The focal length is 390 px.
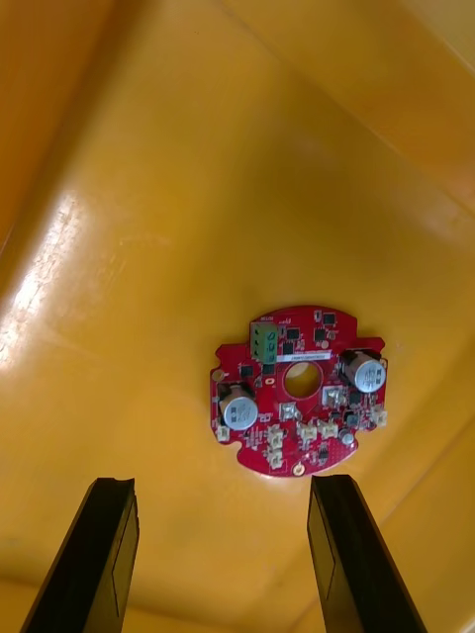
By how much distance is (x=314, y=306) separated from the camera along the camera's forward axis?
0.186 meters

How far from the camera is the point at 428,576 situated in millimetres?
223

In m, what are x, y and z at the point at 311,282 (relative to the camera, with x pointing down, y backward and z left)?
(-0.012, -0.184, -0.039)

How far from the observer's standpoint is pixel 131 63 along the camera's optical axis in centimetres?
14.2

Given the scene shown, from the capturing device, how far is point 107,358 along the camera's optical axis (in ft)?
0.591

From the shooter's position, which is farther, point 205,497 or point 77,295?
point 205,497

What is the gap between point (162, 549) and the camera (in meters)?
0.228

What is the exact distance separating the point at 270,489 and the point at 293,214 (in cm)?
15.6

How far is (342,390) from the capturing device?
0.196 meters

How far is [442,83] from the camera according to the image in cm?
16.1

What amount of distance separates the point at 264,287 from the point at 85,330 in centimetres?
8.3

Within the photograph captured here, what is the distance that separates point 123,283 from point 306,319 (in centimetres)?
8.6

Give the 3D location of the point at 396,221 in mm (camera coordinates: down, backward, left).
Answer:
(-40, -180, -78)

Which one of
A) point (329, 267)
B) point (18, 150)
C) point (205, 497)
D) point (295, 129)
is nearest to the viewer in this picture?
point (18, 150)

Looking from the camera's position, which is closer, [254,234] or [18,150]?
[18,150]

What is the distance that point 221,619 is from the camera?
0.852ft

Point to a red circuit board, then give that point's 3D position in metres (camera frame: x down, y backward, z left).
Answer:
(298, 391), at (0.042, -0.195, -0.035)

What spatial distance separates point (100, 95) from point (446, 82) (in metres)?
0.141
